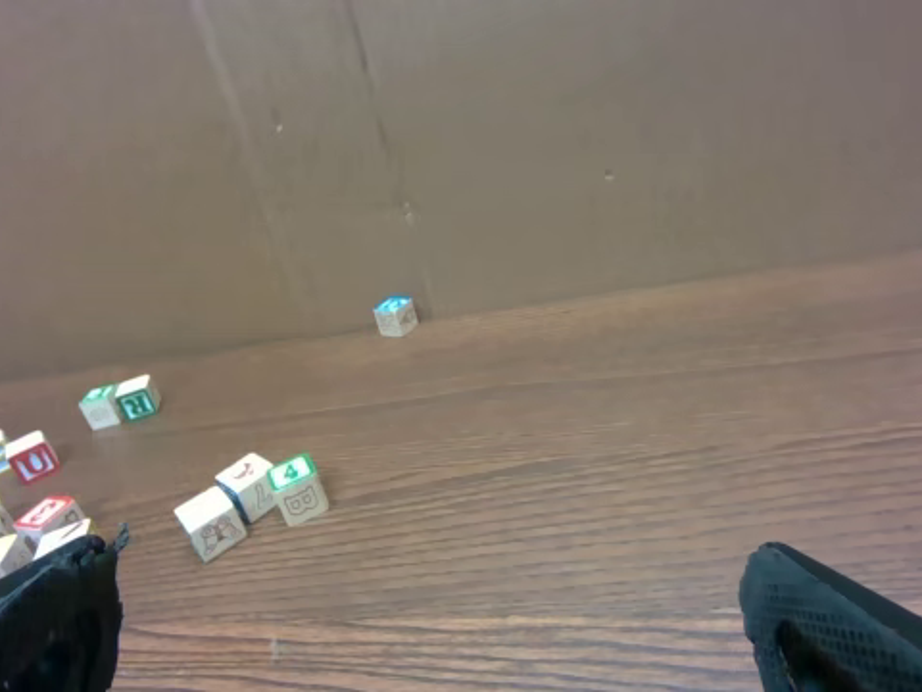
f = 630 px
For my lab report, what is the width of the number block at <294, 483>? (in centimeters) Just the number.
2.8

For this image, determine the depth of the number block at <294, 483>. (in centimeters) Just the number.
39.5

